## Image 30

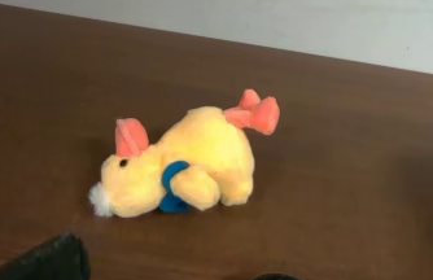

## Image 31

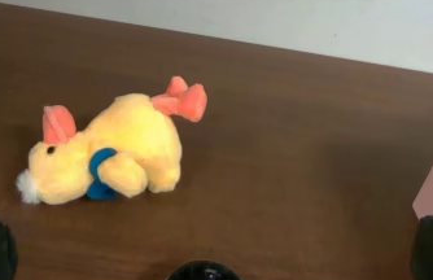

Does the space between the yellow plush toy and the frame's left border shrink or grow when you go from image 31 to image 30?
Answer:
grow
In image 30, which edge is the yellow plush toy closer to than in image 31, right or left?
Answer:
right
